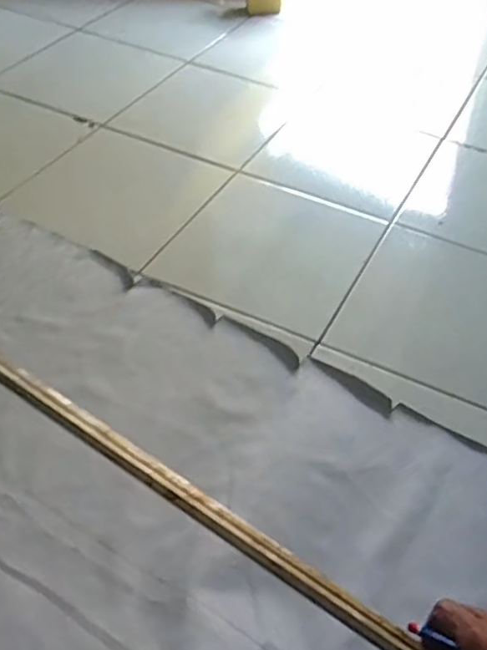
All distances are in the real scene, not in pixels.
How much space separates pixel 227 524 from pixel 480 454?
0.344m

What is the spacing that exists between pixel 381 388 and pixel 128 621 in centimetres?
38.5

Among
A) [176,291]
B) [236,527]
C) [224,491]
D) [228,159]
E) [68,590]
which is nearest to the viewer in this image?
[236,527]

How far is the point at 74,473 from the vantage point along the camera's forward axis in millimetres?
734

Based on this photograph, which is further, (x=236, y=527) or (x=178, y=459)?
(x=178, y=459)

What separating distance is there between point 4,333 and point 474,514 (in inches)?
25.07

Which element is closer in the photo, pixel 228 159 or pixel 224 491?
pixel 224 491

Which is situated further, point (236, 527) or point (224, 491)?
point (224, 491)

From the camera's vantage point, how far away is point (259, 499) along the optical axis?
0.712m

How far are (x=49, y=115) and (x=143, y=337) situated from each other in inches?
23.36

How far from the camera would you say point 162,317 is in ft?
2.946

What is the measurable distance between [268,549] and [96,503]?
0.821 feet

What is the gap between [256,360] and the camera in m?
0.840

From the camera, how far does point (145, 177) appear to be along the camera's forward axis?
1.213m

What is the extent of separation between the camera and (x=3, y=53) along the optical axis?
139.8 cm

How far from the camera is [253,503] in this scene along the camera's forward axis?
0.710m

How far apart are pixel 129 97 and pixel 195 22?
1.002 feet

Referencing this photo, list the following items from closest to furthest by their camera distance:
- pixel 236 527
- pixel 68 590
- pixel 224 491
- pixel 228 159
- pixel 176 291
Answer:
pixel 236 527 → pixel 68 590 → pixel 224 491 → pixel 176 291 → pixel 228 159

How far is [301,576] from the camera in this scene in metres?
0.522

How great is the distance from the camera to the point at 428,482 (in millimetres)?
706

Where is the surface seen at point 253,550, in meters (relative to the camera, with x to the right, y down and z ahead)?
(0.011, 0.189, 0.533)

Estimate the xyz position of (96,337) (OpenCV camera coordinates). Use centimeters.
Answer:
(-19.1, 1.7, 87.8)

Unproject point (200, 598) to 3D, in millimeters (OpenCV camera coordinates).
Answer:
(-39, 266, 627)
